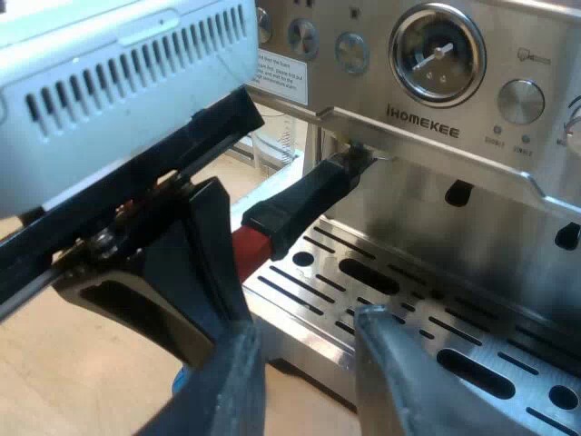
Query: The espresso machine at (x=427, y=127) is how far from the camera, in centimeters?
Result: 26.8 centimeters
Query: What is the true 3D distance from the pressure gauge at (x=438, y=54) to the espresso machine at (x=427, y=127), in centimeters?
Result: 3.8 centimeters
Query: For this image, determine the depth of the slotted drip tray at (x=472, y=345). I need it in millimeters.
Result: 405 millimeters
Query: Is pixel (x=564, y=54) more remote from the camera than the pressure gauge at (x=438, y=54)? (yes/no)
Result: no
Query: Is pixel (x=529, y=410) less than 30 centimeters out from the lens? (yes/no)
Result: no
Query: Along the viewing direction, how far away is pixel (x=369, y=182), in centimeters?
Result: 46.0 centimeters
